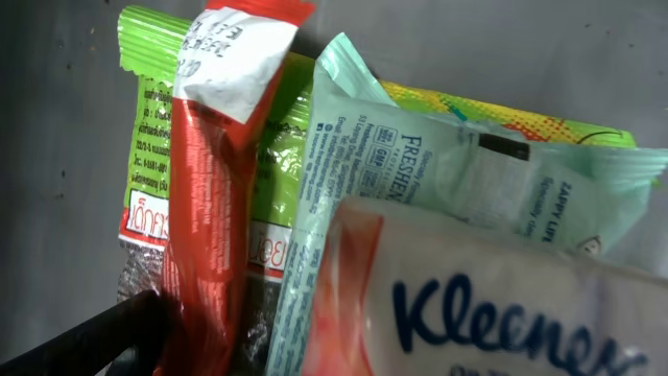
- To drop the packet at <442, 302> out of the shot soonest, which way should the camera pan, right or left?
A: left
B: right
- A
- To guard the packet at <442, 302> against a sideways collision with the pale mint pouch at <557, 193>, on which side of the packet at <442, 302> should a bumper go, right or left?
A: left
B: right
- B
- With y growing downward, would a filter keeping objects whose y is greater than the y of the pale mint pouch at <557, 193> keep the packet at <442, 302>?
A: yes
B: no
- A
